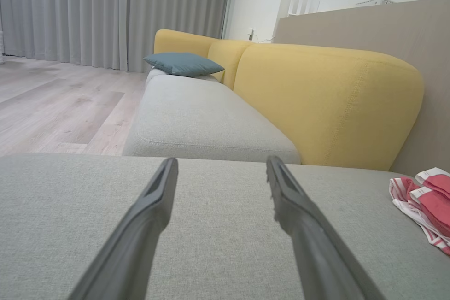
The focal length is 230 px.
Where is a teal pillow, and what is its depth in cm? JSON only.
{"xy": [186, 64], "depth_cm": 166.5}
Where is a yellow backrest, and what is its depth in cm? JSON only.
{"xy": [338, 96], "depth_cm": 67.6}
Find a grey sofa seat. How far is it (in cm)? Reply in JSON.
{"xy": [195, 123], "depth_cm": 72.2}
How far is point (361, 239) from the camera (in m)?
0.322
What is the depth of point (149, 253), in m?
0.070
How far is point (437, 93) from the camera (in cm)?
68.6
